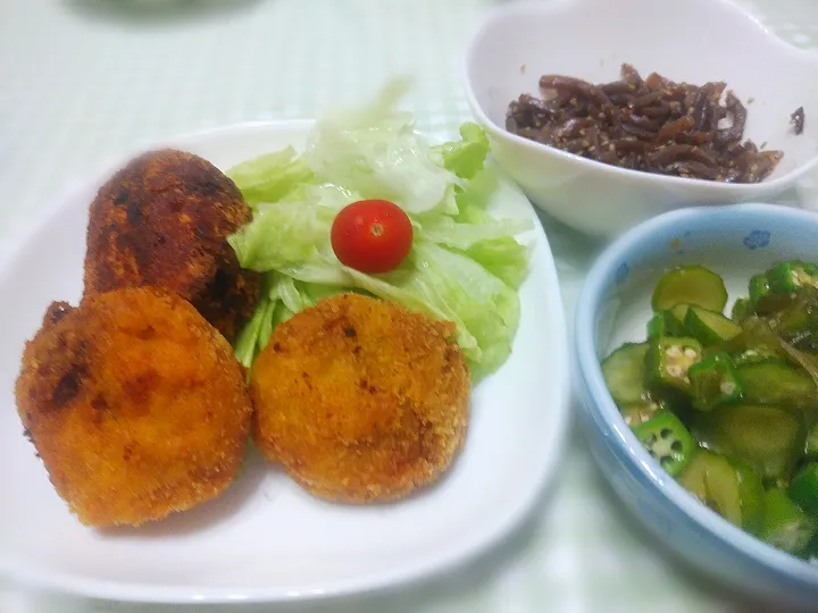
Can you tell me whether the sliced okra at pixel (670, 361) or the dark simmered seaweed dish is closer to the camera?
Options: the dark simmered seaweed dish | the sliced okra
the sliced okra
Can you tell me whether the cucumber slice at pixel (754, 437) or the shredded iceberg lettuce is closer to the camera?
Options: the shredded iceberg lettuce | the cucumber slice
the cucumber slice
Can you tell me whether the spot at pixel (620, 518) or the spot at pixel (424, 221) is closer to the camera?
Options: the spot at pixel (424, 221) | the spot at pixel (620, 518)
the spot at pixel (620, 518)
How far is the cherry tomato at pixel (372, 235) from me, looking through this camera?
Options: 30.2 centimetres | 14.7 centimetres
30.2 centimetres
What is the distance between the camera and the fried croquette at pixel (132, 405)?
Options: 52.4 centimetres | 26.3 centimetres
26.3 centimetres
